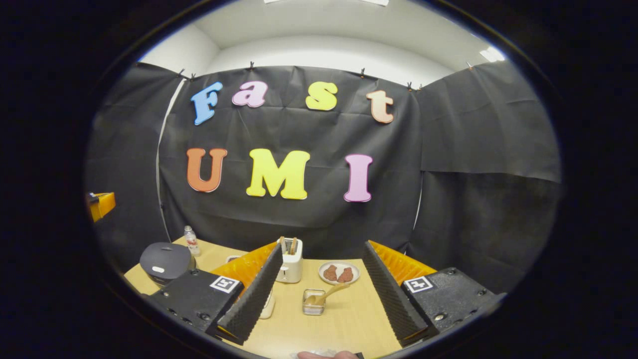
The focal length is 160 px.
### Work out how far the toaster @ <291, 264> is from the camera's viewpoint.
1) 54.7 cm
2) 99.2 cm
1) 54.7 cm

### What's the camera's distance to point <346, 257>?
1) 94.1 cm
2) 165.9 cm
1) 94.1 cm

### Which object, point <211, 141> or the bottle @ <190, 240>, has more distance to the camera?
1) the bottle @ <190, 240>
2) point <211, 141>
2) point <211, 141>

